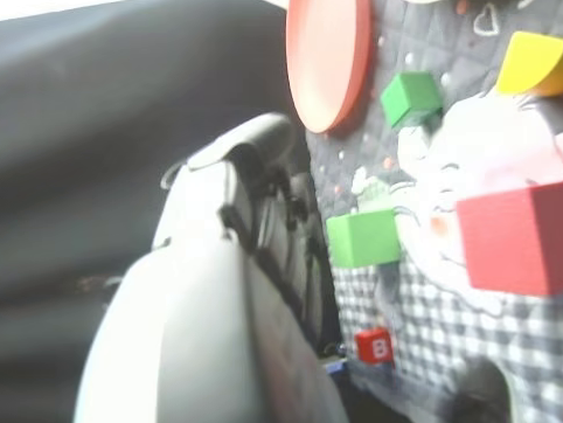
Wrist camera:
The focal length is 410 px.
Let me check the distance from the point at <445, 333> to the point at <418, 220>. (in cm) Number only. 7.9
Let me check the distance from the point at <412, 352> to the point at <482, 237>. (in cm) Number only. 16.4
Let me check the distance from the point at <486, 2> to the point at <532, 258>. (in cm) Number only. 14.2
